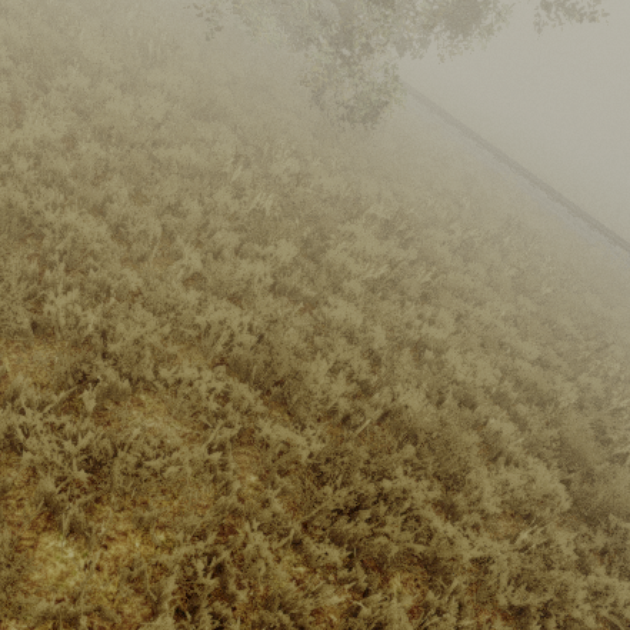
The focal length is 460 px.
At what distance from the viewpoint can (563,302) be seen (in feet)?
39.7

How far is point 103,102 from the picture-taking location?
26.0 ft

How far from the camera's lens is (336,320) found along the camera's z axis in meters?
6.20

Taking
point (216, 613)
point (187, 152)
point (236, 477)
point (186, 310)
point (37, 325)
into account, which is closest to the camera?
point (216, 613)

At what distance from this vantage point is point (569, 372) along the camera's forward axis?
28.6 ft

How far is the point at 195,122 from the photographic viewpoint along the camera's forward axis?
9.37 metres

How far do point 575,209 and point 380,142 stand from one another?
452 inches

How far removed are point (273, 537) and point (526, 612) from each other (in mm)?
2798

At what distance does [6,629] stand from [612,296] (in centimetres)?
1709

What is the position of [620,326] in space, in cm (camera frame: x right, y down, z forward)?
(815, 35, 1257)

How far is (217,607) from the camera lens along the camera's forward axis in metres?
3.12

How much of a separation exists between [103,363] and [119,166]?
159 inches

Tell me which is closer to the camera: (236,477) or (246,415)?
(236,477)

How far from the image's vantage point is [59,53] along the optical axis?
870 cm

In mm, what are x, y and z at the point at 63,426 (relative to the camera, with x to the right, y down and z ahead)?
(-2100, 933, 3677)

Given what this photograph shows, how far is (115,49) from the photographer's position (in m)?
9.39

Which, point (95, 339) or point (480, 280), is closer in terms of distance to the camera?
point (95, 339)

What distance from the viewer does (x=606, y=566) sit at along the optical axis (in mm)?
5358

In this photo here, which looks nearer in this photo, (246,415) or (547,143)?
(246,415)

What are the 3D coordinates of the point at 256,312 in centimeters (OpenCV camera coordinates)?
(-75, -2, 576)

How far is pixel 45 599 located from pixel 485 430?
5518 mm

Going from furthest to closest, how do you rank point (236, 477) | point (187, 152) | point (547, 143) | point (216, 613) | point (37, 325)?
point (547, 143)
point (187, 152)
point (37, 325)
point (236, 477)
point (216, 613)

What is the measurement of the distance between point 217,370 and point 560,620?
14.0 feet
